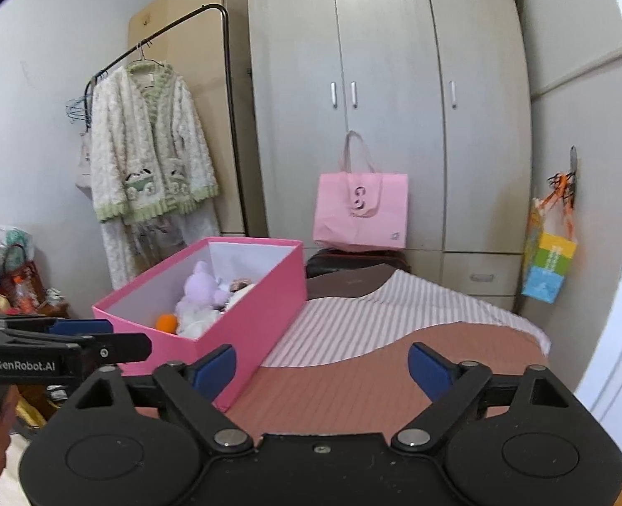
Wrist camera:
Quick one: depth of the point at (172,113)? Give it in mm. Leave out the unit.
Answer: 1111
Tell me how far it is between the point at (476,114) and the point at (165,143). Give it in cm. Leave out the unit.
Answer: 118.1
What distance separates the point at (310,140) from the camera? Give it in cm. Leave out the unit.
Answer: 110.4
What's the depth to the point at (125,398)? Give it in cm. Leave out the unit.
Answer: 6.2
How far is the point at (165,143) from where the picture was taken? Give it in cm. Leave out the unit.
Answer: 110.2
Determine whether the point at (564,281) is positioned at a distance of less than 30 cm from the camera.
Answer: No.
